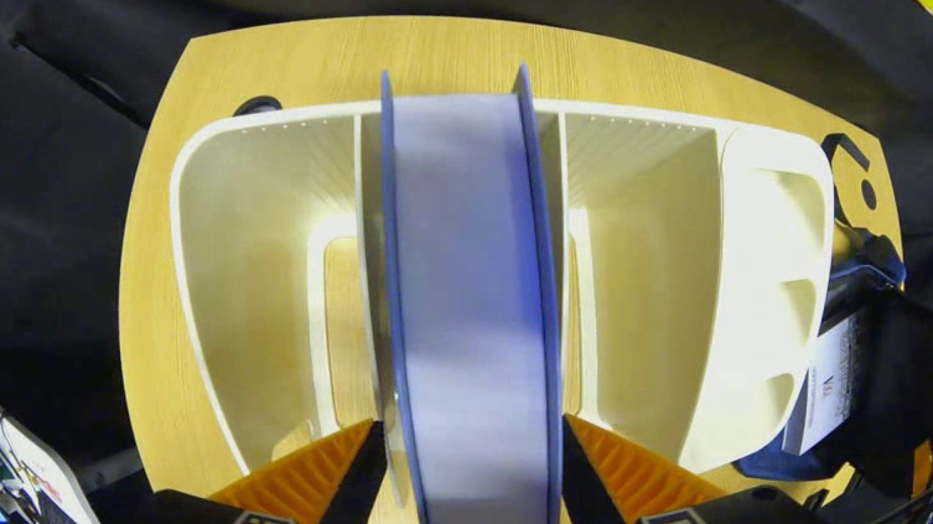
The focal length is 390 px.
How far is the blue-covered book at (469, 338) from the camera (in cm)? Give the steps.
Real size: about 5.1 cm
Edge pixels: (388, 343), (558, 333)
Size in the image = sqrt((558 - 388)^2 + (343 - 333)^2) = 170 px
Depth = focal length * real size / size in the image = 390 * 5.1 / 170 = 11.7 cm
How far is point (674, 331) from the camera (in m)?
0.197
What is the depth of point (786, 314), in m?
0.172
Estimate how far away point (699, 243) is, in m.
0.173
